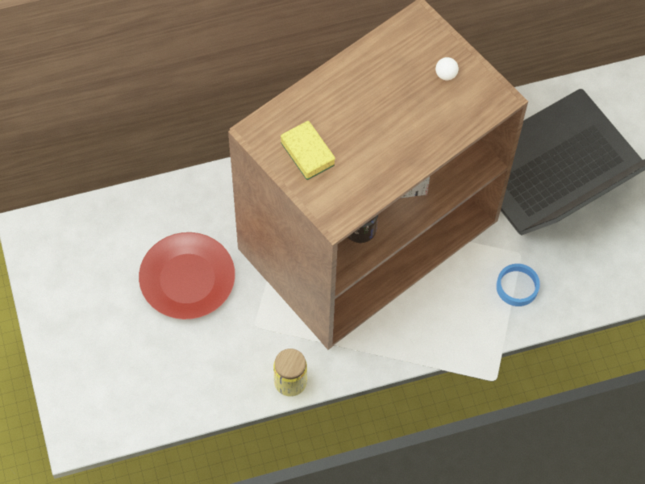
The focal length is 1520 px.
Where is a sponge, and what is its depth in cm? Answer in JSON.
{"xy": [307, 150], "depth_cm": 280.3}
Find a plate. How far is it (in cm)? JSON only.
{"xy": [186, 275], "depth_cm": 326.4}
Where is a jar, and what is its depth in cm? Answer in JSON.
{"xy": [290, 372], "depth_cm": 305.6}
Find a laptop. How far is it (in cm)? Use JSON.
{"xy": [565, 163], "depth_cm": 339.1}
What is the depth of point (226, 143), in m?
3.63
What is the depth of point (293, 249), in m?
2.96
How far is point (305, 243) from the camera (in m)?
2.88
